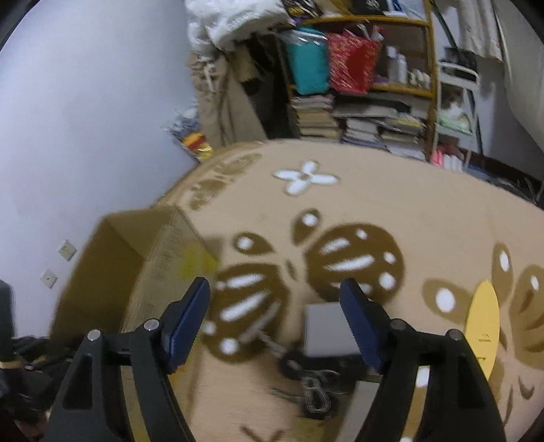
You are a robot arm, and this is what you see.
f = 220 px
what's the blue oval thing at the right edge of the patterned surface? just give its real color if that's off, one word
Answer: Yellow
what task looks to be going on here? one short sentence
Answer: The gripper seems to be reaching for small items on the patterned surface, maybe to put them in the open cardboard box.
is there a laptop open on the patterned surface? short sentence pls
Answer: No, there's no laptop on the patterned surface.
Based on this photo, what's the distance between the spot at x=327, y=331 and the box at x=162, y=258?
Answer: Straight line: 153 mm.
